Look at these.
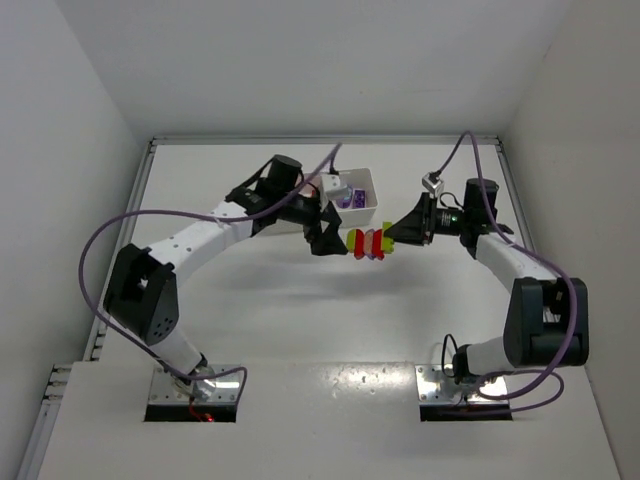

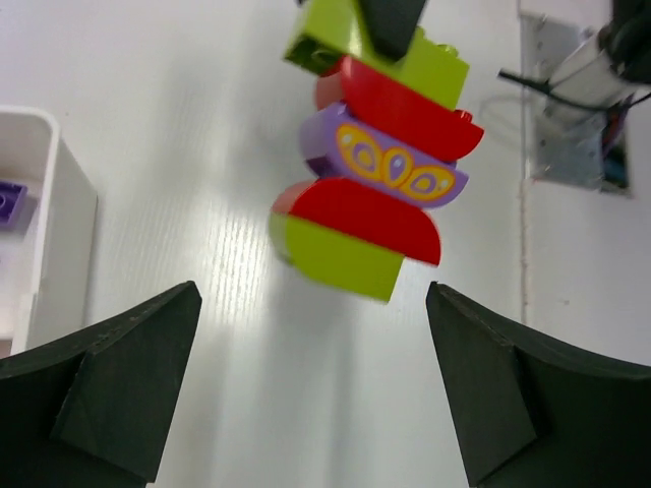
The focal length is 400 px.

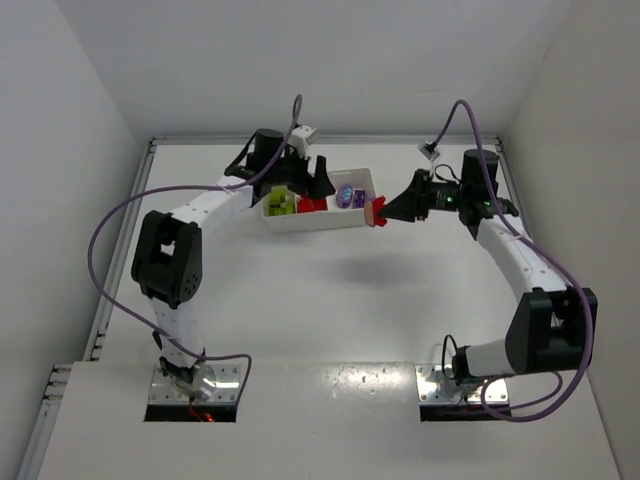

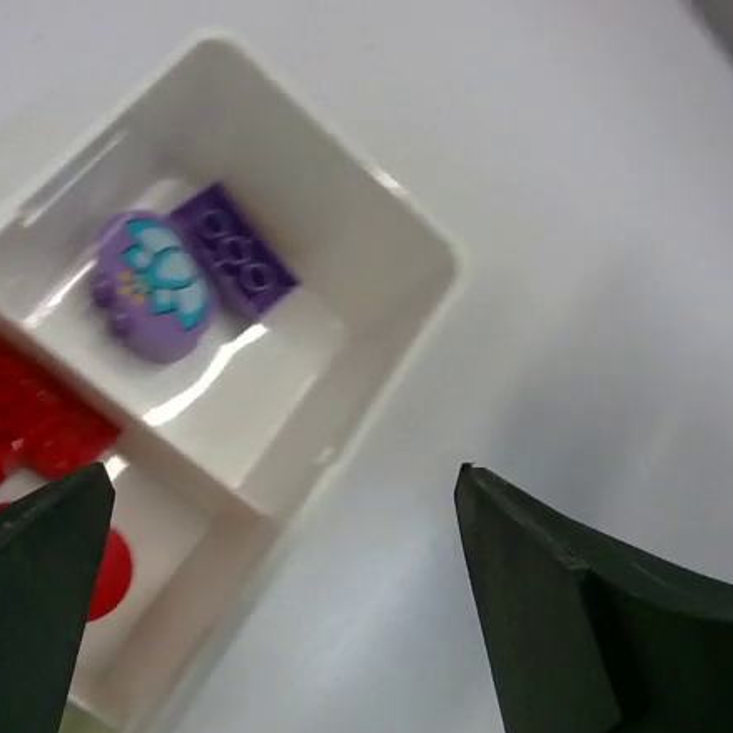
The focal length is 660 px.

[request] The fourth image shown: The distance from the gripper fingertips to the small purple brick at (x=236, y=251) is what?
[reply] ~186 mm.
